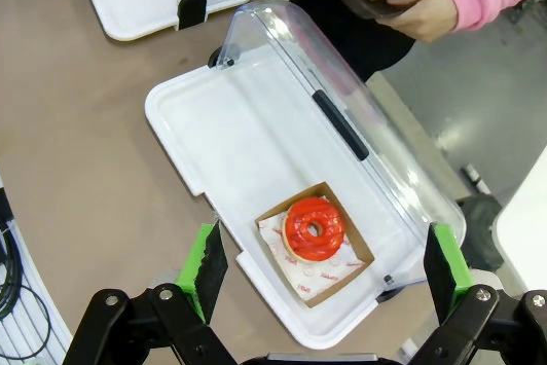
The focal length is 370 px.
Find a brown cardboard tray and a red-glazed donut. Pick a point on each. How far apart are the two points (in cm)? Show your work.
Brown cardboard tray: pixel (320, 190), depth: about 55.3 cm
Red-glazed donut: pixel (315, 213), depth: about 52.3 cm
Difference across the image: about 2.9 cm
Depth difference = 55.3 - 52.3 = 3.0 cm
Straight-line distance = sqrt(difference across the image^2 + depth difference^2) = sqrt(2.9^2 + 3.0^2) = 4.2 cm
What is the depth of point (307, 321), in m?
0.470
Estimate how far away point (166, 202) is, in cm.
48.8
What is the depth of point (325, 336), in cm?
45.5
